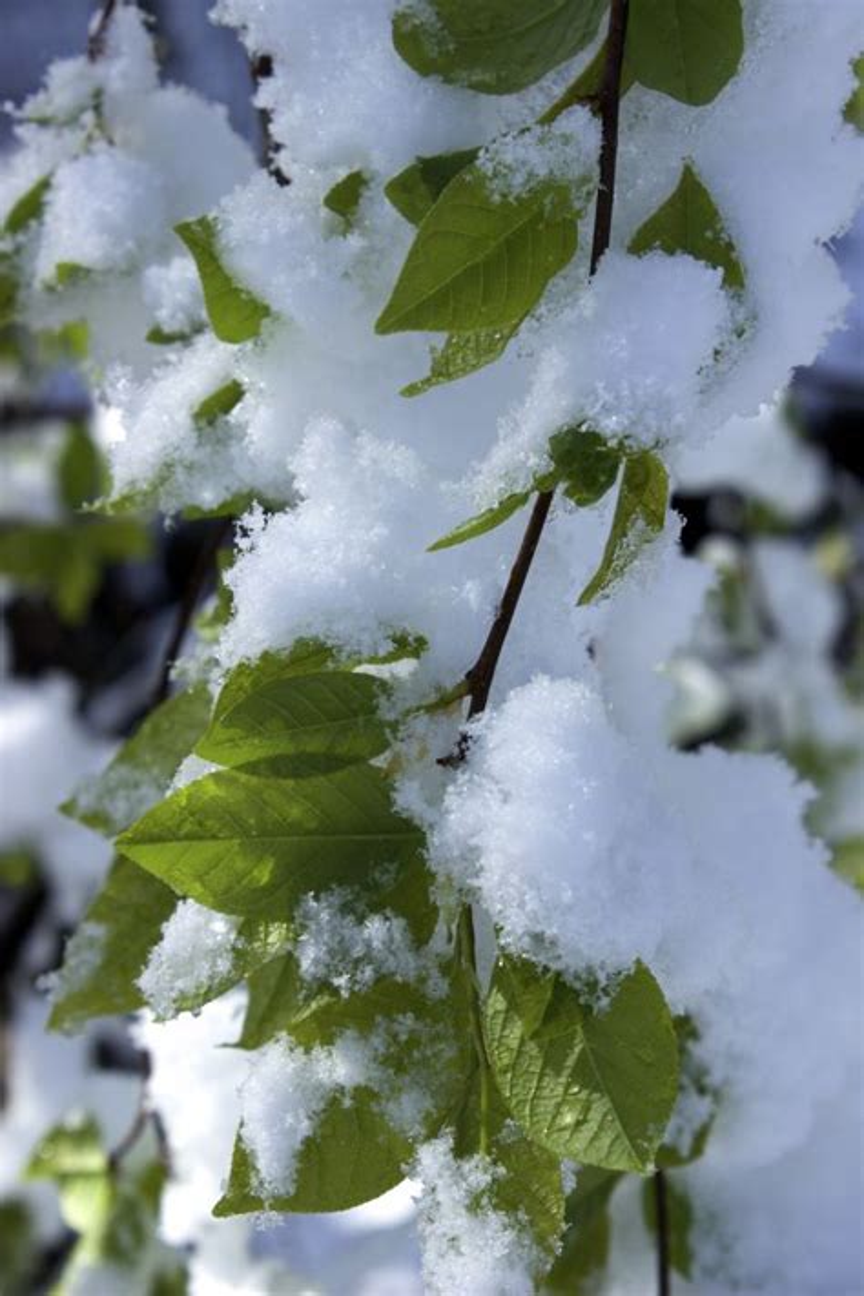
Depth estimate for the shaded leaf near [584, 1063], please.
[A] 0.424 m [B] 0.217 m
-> A
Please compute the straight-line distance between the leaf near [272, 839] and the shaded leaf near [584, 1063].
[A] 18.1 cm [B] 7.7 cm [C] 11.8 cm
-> B
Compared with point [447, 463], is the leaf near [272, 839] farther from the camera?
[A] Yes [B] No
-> B
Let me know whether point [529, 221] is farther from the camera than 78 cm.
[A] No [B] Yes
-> A
